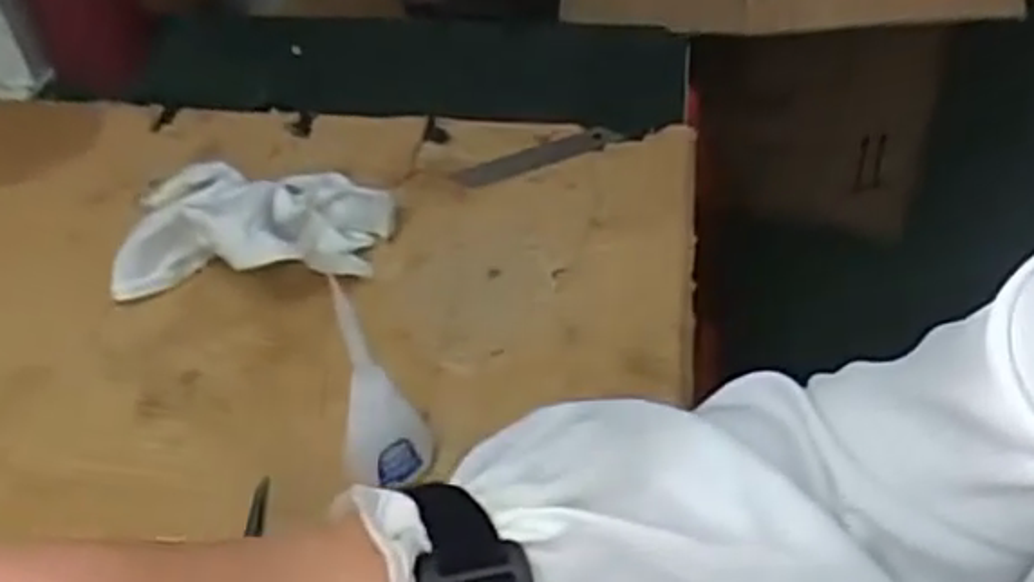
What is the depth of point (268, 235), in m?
0.498
